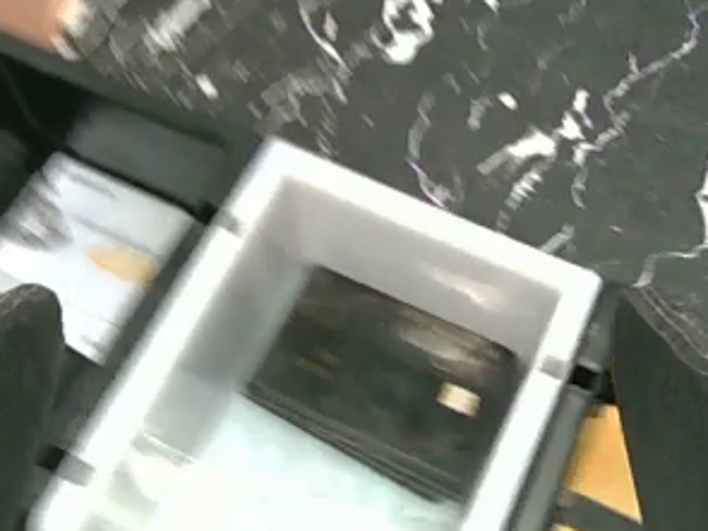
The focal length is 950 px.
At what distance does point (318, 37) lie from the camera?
17.16 inches

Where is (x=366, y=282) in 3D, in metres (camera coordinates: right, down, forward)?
(0.005, 0.006, 0.367)

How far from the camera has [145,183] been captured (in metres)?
0.391

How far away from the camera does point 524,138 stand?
1.346 feet

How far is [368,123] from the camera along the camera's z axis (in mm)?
416

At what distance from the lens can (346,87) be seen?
0.423 m

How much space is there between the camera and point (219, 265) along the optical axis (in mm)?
304

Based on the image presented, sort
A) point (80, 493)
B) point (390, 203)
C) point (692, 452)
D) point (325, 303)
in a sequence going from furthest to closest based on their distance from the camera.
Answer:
point (325, 303) > point (390, 203) > point (80, 493) > point (692, 452)

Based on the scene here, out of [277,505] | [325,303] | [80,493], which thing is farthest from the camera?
[325,303]

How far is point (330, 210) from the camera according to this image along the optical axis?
1.062 ft

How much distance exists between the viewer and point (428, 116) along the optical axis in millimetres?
416

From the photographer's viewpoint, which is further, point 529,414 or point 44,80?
point 44,80

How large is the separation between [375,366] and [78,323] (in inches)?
4.57

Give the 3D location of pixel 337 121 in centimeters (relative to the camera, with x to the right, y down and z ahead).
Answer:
(-0.7, -6.4, 41.6)

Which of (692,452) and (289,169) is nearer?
(692,452)

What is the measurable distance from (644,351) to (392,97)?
0.304 meters

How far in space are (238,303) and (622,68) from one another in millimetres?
216

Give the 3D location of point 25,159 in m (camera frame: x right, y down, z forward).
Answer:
(-0.134, -0.043, 0.386)

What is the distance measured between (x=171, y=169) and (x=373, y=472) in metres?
0.137

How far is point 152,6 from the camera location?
0.446 metres

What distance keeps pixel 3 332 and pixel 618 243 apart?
12.04 inches

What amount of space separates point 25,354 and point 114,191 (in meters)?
0.267

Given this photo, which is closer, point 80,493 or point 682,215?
point 80,493
